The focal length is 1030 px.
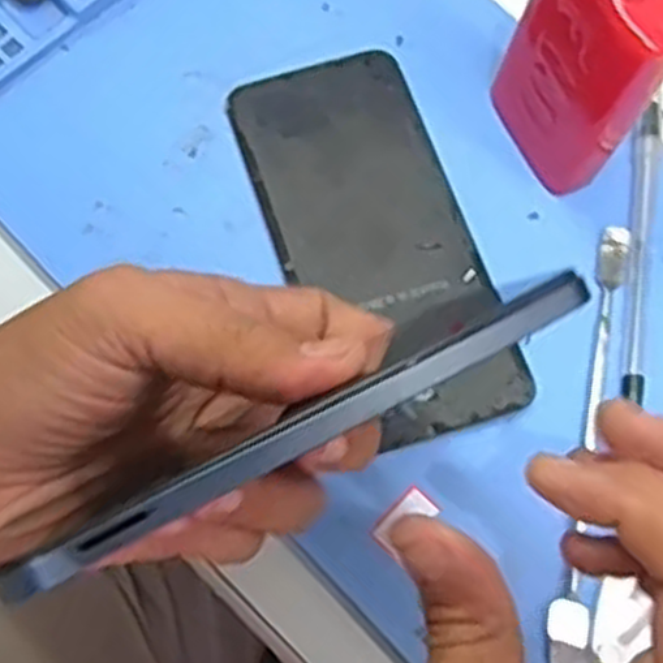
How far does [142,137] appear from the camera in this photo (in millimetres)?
408

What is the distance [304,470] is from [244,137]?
7.00 inches

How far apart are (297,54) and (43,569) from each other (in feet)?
0.898

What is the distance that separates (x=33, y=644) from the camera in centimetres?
54.5

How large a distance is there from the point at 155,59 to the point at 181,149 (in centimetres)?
4.2

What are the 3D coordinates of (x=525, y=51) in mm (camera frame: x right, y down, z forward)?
(72, -104, 389)

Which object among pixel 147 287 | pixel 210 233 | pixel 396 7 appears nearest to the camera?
pixel 147 287

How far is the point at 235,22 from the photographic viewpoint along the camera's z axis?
0.428m

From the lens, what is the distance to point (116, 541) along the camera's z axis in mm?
221

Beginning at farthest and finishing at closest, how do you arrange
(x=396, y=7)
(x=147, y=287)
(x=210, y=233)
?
(x=396, y=7) > (x=210, y=233) > (x=147, y=287)

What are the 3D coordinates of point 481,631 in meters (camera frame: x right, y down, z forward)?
(0.035, 0.071, 0.250)

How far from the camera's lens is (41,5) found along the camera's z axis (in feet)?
1.378

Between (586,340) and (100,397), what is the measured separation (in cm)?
20.8

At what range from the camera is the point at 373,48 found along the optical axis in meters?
0.433

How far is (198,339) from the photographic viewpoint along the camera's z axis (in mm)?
253

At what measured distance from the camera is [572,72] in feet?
1.194

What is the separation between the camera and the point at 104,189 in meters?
0.401

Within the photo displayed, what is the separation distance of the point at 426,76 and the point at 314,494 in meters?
0.208

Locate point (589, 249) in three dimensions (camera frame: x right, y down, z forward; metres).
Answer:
(0.100, -0.032, 0.413)

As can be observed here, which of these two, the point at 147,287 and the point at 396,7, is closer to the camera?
the point at 147,287

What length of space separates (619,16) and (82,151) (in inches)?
8.06
